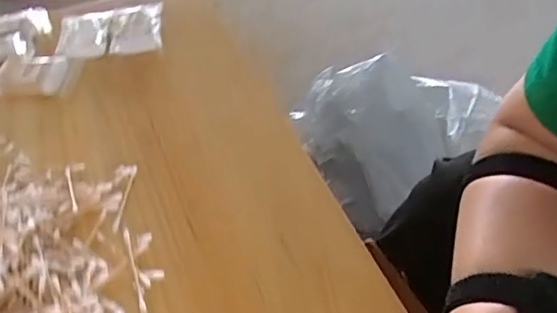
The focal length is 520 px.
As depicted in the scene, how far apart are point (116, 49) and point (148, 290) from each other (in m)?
0.331

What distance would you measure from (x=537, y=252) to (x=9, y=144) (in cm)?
44.1

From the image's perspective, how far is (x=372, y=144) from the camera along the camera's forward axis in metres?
0.934

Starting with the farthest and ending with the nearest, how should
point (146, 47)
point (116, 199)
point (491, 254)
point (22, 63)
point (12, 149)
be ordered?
point (146, 47) > point (22, 63) > point (12, 149) > point (116, 199) > point (491, 254)

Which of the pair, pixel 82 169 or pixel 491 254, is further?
pixel 82 169

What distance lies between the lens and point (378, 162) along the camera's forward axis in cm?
94.3

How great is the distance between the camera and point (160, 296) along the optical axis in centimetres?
35.6

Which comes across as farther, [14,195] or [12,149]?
[12,149]

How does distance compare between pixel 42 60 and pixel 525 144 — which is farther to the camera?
pixel 42 60

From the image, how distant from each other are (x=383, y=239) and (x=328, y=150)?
433mm

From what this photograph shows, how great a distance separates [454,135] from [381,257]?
50.5 cm

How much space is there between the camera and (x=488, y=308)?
11.54 inches

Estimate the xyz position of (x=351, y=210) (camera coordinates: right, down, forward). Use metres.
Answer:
(0.127, 0.098, 0.948)

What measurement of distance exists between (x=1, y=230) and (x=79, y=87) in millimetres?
243

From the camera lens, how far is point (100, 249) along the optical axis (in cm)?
38.0

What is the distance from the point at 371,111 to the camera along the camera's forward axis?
0.922 m

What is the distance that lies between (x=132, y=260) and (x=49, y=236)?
0.076 m

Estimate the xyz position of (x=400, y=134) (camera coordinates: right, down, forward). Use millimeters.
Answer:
(208, -36, 944)

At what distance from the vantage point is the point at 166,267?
14.73 inches

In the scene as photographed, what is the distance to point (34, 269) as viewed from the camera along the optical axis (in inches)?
13.61

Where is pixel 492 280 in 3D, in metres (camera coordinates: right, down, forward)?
(0.120, 0.071, 0.310)

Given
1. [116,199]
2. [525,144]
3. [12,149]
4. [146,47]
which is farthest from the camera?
[146,47]

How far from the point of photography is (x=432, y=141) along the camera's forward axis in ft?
3.172
